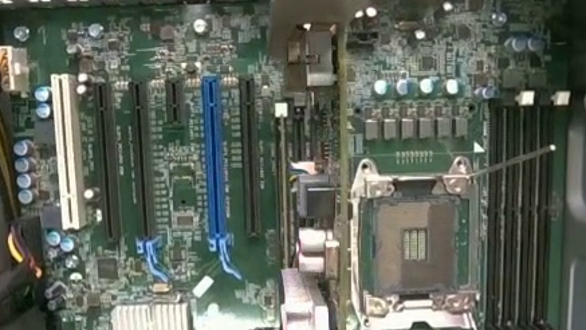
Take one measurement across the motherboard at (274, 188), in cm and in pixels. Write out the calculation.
Actual span ≈ 31.6 cm
Edges: (21, 194), (563, 183)
Apparent span = √((563 − 21)² + (194 − 183)²) = 542 px
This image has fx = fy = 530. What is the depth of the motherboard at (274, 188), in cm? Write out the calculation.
Depth = focal length × actual span / apparent span = 530 × 31.6 / 542 = 30.9 cm
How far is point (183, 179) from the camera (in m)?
0.307
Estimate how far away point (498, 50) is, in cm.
30.3
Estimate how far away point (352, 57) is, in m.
0.302
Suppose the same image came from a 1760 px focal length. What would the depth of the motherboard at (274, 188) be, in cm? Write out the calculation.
Depth = focal length × actual span / apparent span = 1760 × 31.6 / 542 = 102.6 cm
